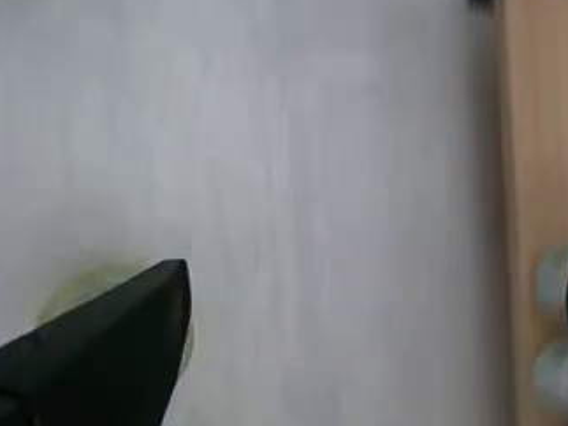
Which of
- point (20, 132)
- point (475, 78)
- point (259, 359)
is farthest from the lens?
point (475, 78)

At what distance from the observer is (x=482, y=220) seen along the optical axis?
437 mm

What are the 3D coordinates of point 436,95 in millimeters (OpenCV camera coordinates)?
(118, -90, 429)

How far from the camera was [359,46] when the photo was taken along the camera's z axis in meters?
0.412

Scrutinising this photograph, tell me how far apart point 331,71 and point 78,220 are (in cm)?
19.6

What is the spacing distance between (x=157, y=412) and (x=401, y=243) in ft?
1.117

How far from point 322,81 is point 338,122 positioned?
0.101 feet

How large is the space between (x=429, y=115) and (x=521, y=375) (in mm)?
203

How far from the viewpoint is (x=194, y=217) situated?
0.375 m

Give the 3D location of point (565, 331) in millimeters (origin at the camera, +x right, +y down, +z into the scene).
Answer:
(201, 85, 395)

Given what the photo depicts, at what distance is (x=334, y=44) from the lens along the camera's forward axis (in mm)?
407

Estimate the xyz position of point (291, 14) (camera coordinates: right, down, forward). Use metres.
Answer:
(0.005, -0.139, 0.398)

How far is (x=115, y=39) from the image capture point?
0.364 metres

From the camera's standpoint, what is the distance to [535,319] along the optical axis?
394 mm

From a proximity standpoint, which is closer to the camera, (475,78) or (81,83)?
(81,83)

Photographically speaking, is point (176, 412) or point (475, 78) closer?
point (176, 412)

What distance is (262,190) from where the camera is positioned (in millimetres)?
388

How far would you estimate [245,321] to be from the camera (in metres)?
0.382

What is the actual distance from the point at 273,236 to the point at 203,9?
0.519ft

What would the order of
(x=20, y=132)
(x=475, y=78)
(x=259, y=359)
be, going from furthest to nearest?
(x=475, y=78), (x=259, y=359), (x=20, y=132)

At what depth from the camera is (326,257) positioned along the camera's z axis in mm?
399

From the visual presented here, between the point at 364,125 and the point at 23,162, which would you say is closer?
the point at 23,162

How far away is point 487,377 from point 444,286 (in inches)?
3.21
